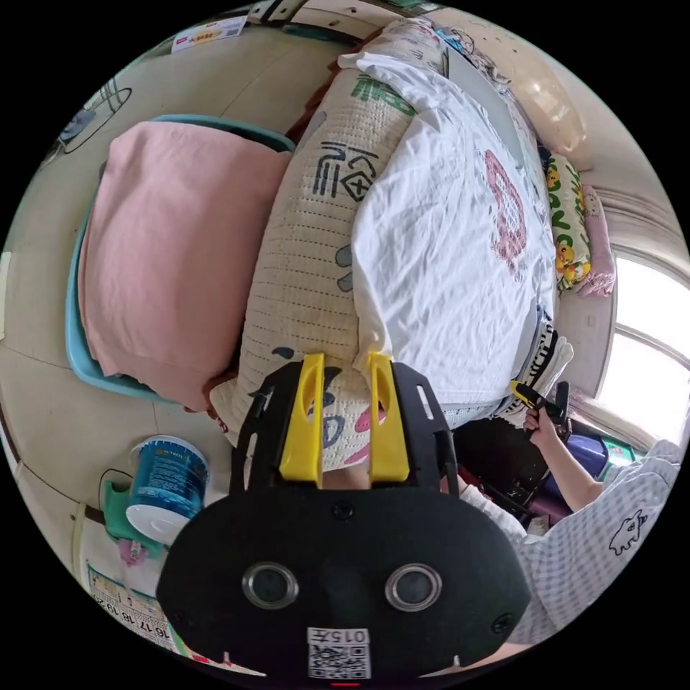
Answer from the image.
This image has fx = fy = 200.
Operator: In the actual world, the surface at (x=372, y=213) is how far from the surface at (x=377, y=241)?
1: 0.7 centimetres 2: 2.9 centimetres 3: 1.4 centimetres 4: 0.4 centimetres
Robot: 2
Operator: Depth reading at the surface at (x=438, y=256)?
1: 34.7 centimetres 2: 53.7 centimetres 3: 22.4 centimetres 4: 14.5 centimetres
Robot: 3
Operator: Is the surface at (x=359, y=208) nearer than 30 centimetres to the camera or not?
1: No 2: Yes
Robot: 2
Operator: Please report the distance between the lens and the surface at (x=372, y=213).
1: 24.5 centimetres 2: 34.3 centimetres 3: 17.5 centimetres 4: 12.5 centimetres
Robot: 3
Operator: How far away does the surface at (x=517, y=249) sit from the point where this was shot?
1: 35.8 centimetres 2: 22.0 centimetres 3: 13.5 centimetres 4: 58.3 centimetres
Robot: 1
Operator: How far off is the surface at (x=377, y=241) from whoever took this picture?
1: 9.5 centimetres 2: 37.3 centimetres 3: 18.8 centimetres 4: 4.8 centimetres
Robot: 3
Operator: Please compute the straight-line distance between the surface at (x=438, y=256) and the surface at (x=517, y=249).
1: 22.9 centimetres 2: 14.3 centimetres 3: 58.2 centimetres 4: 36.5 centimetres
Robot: 4
